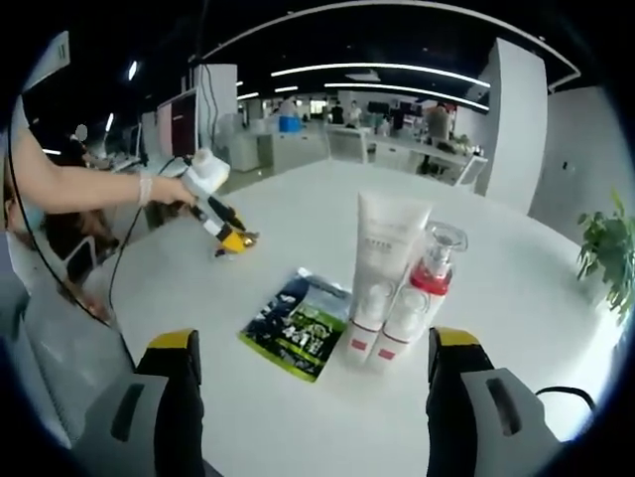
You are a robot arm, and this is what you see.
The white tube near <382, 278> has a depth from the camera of 18.0 cm.
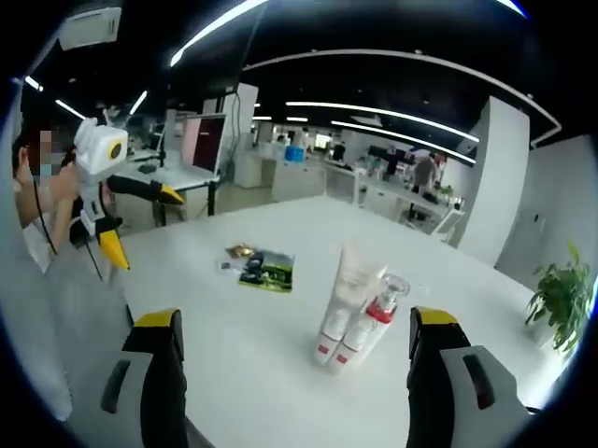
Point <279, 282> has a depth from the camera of 43.2 cm.
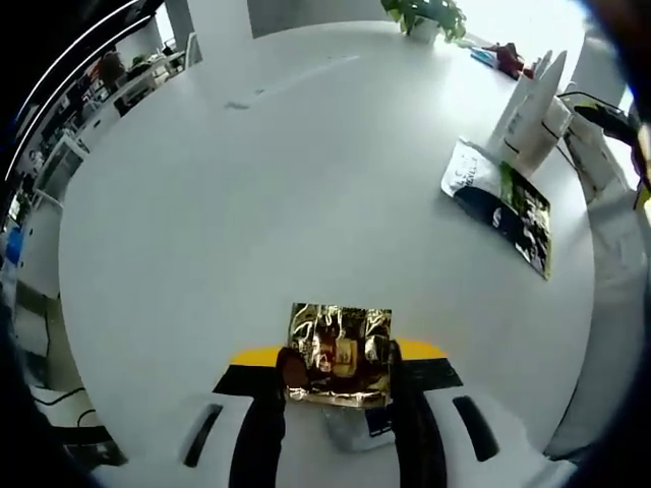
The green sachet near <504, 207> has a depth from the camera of 15.9 cm.
